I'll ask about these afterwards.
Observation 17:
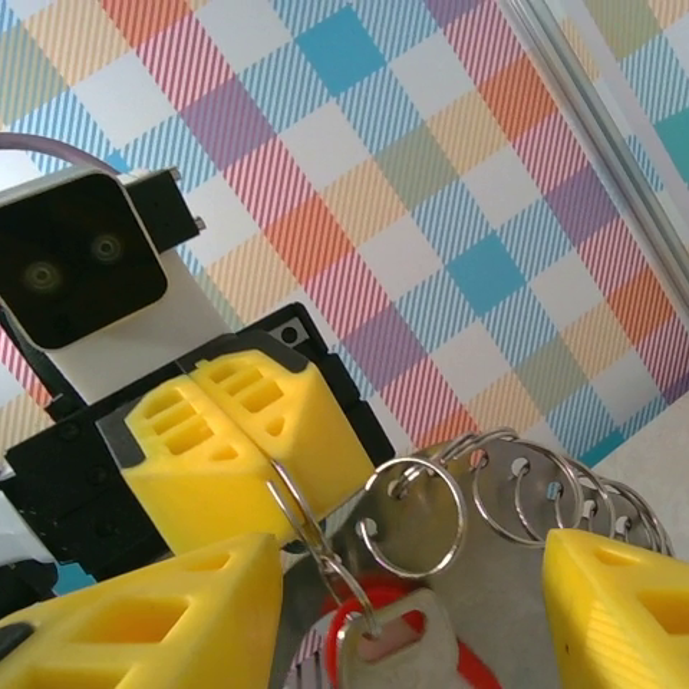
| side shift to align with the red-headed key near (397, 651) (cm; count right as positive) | -0.2 |
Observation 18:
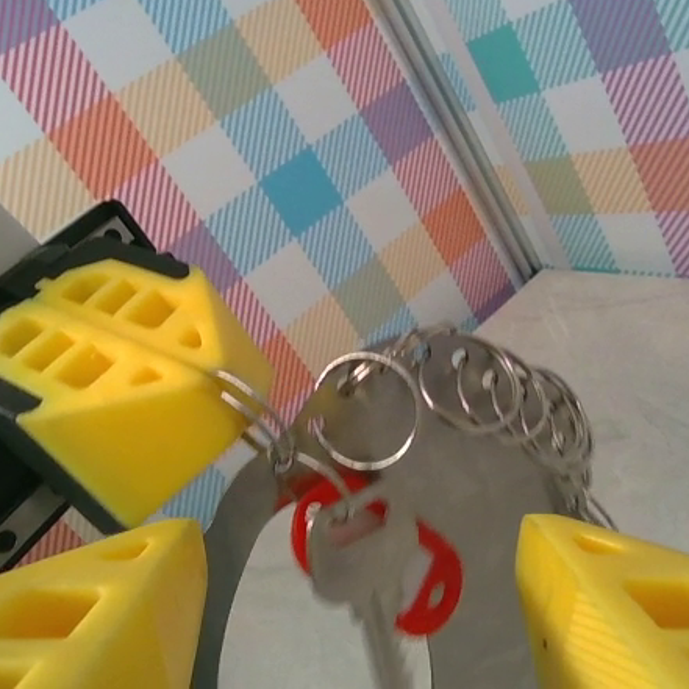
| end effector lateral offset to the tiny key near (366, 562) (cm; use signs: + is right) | 0.2 |
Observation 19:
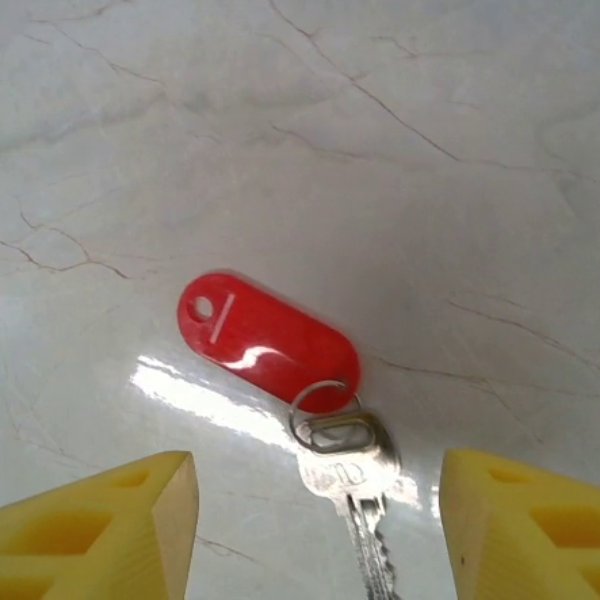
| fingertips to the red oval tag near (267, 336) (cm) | 4.3 |
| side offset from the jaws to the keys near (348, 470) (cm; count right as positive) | 0.8 |
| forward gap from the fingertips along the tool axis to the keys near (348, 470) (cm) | 2.7 |
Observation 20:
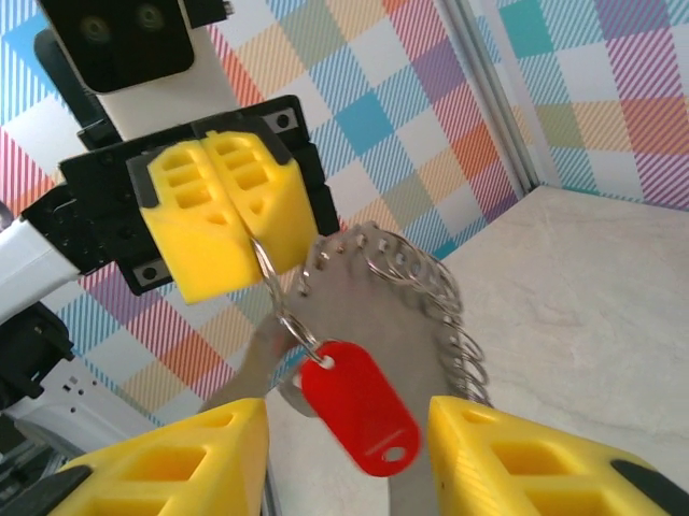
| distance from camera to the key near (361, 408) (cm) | 12.3 |
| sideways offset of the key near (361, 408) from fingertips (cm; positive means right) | 0.5 |
